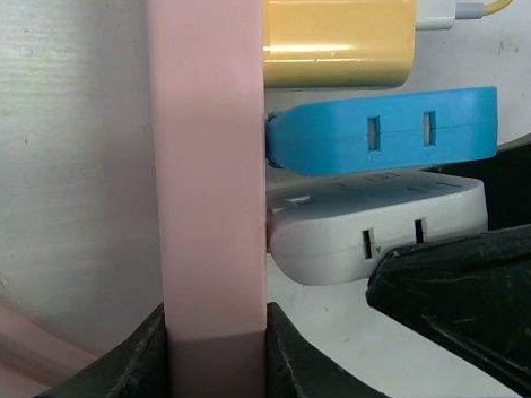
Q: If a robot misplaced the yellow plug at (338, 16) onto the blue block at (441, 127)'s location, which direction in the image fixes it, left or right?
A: left
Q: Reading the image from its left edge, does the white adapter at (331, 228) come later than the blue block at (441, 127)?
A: no
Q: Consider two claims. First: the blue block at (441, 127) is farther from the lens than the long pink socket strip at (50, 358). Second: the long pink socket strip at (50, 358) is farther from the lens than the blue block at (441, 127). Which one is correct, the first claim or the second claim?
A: the second claim
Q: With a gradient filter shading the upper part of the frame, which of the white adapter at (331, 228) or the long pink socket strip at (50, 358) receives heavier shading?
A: the white adapter
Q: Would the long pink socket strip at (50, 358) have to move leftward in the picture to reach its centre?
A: no
